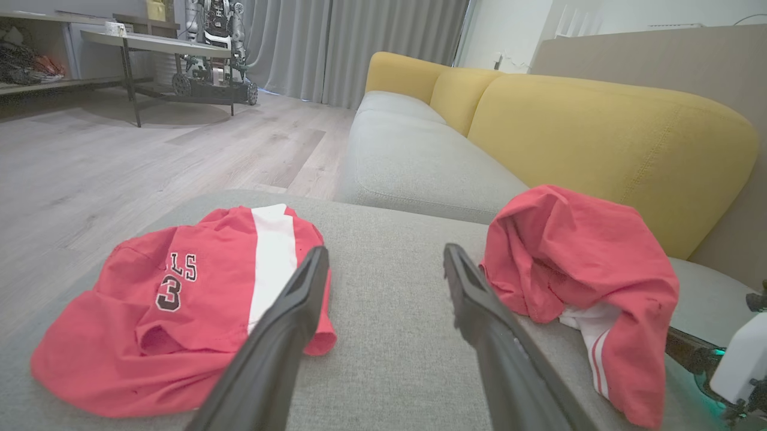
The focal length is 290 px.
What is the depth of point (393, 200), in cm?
64.0
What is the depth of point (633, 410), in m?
0.202
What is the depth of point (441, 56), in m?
3.325
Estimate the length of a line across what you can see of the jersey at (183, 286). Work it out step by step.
Actual span ≈ 19.7 cm
Opposite edges: (90, 411), (244, 207)
Span in the image = √((244 - 90)² + (411 - 207)²) = 256 px
